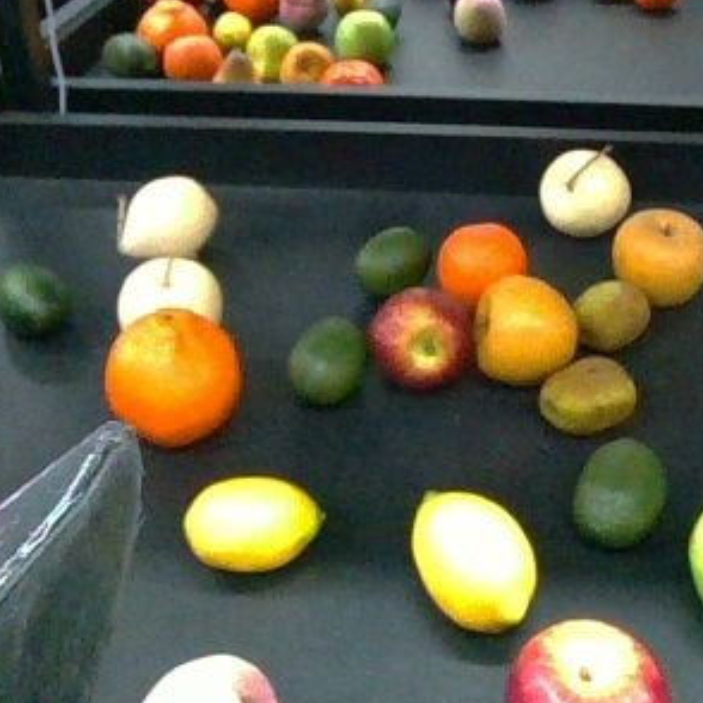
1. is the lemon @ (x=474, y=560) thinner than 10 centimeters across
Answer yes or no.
Yes.
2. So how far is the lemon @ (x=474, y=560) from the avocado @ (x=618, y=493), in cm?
Roughly 11.1 centimeters.
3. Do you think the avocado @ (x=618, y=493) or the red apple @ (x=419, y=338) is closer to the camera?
The avocado.
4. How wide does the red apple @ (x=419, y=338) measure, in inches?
Roughly 3.0 inches.
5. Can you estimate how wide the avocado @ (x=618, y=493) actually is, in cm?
Roughly 5.7 centimeters.
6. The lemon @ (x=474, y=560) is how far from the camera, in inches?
Roughly 21.4 inches.
